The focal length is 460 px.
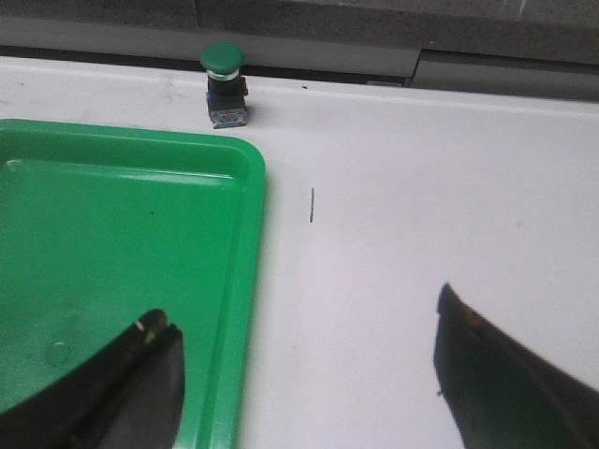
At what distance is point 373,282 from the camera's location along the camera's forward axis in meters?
0.377

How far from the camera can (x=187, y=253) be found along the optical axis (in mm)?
379

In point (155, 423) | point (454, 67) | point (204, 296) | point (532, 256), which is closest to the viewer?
point (155, 423)

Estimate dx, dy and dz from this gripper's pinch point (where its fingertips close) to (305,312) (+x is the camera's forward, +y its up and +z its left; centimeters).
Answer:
(24.1, -4.5, -0.4)

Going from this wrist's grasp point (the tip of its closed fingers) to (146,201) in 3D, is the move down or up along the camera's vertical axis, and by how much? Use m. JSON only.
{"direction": "up", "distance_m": 0.043}

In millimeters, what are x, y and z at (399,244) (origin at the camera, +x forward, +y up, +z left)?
(399, -27, -89)

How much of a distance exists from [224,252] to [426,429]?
0.199 metres

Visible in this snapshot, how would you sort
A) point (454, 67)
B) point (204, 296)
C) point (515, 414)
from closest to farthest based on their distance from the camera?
point (515, 414) → point (204, 296) → point (454, 67)

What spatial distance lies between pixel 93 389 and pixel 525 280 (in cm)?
38.4

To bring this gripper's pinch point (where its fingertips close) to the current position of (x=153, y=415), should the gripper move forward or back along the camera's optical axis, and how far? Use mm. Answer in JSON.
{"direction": "back", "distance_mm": 19}

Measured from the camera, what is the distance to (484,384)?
88 mm

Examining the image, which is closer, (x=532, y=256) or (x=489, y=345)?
(x=489, y=345)

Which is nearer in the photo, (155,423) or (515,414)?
(515,414)

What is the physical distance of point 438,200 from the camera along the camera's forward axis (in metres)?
0.430

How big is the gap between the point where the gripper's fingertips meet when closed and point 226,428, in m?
0.199

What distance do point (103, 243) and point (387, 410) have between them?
0.836 ft

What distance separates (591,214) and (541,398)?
1.415ft

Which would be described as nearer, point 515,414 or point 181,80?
point 515,414

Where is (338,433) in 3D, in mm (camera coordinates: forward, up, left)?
(311, -147, -28)

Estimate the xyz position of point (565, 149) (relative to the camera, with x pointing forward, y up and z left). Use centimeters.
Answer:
(47.7, 6.6, -27.6)

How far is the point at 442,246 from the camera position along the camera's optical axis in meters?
0.401

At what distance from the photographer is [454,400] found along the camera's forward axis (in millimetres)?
104

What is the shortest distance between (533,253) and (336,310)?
184 mm

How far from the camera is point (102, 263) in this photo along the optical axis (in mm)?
369

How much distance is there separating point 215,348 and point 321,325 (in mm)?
80

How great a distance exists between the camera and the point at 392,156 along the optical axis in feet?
1.501

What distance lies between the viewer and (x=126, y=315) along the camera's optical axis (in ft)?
1.137
